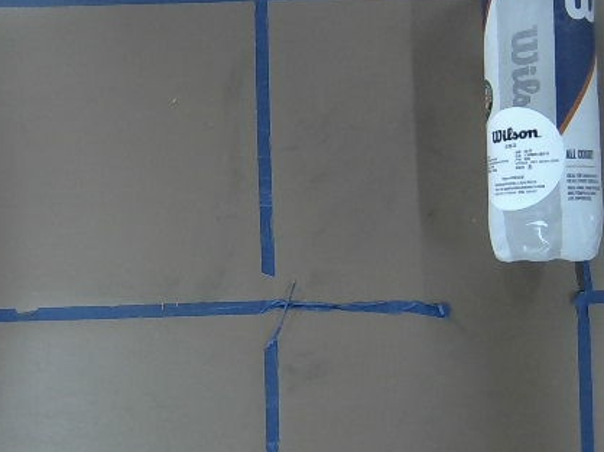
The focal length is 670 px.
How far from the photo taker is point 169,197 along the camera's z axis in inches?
19.65

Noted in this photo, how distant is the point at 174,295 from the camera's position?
0.496 meters

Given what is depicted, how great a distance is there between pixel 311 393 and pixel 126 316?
0.149 metres

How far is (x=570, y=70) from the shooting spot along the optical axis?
0.453 metres

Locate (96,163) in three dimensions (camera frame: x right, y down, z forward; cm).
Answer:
(-15.4, -4.7, 49.6)

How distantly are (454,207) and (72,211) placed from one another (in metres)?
0.287

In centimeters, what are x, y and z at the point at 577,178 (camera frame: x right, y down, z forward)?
(17.9, -3.1, 45.0)

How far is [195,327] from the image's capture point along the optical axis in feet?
1.628

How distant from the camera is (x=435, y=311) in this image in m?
0.510

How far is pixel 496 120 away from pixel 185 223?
0.233 m

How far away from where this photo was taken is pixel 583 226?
45.0 cm

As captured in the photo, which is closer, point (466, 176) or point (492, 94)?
point (492, 94)

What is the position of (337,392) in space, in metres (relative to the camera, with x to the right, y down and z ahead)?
(0.026, 0.124, 0.502)

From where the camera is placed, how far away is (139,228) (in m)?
0.496

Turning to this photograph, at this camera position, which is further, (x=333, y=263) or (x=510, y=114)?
(x=333, y=263)

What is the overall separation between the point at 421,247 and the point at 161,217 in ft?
0.646

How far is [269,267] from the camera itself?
50.2cm

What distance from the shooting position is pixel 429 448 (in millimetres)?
505

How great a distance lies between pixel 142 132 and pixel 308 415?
24.6 cm

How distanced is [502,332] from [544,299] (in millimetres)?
41

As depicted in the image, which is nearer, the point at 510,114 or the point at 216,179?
the point at 510,114
